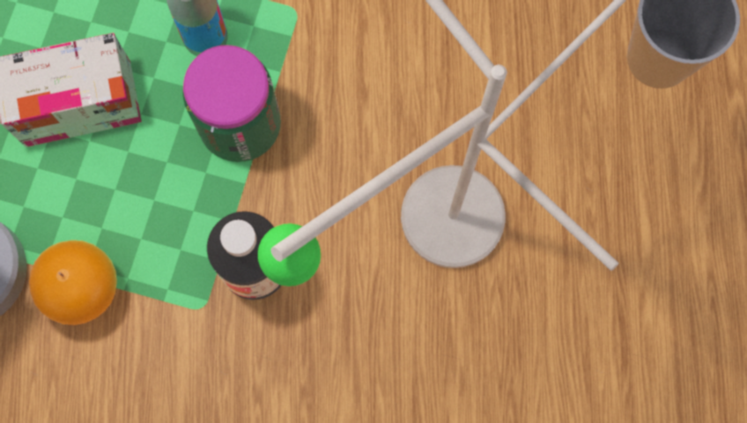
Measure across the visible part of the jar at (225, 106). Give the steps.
Physical span: about 8.2 cm
Endpoints: (193, 123), (271, 84)
Apparent span = sqrt((271 - 193)^2 + (123 - 84)^2) = 87 px
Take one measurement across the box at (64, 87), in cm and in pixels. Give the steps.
Physical span: about 9.6 cm
Endpoints: (55, 45), (75, 136)
Apparent span = sqrt((75 - 55)^2 + (136 - 45)^2) = 93 px
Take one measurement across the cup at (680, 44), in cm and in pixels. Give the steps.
Physical span: about 8.2 cm
Endpoints: (629, 44), (731, 44)
Apparent span = 731 - 629 = 102 px
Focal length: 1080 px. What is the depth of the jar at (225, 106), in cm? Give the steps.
Depth = focal length * physical span / apparent span = 1080 * 8.2 / 87 = 101.8 cm
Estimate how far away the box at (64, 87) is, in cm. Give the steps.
Depth = focal length * physical span / apparent span = 1080 * 9.6 / 93 = 111.5 cm
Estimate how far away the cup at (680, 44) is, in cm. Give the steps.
Depth = focal length * physical span / apparent span = 1080 * 8.2 / 102 = 86.8 cm
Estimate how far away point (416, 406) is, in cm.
105.0
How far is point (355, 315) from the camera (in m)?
1.070
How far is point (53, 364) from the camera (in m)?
1.058
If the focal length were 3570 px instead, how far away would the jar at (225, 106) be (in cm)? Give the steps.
Depth = focal length * physical span / apparent span = 3570 * 8.2 / 87 = 336.5 cm
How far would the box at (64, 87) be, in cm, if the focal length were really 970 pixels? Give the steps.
Depth = focal length * physical span / apparent span = 970 * 9.6 / 93 = 100.1 cm
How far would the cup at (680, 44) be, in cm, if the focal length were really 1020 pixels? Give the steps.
Depth = focal length * physical span / apparent span = 1020 * 8.2 / 102 = 82.0 cm
